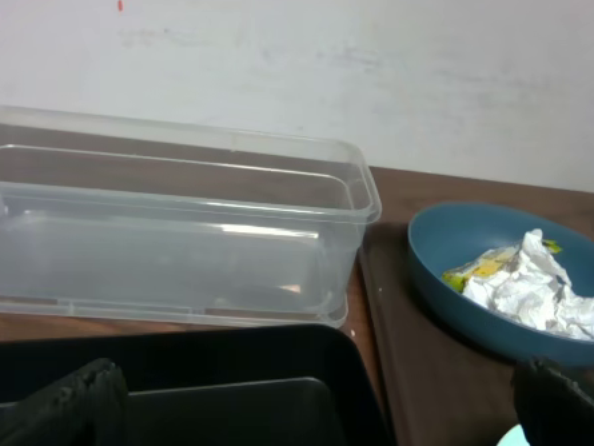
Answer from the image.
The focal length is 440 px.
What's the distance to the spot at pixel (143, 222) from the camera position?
Along the camera's viewing axis, the spot at pixel (143, 222) is 28.4 centimeters out.
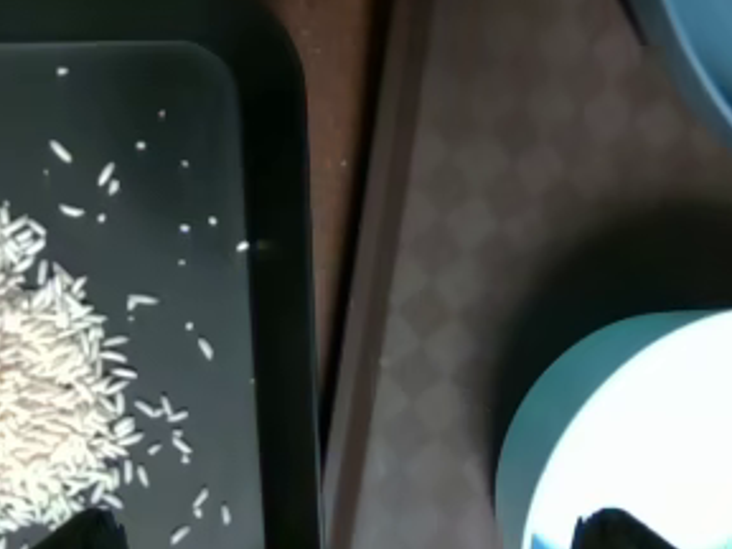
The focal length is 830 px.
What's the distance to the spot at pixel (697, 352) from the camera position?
Along the camera's viewing axis, the spot at pixel (697, 352) is 24.2 centimeters out.
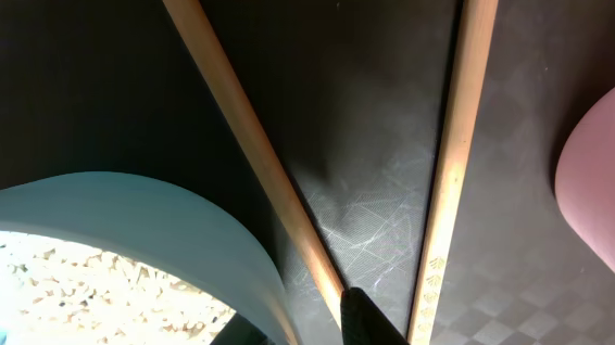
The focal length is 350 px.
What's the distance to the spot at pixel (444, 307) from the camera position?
Along the camera's viewing axis, the spot at pixel (444, 307) is 12.7 centimeters out.
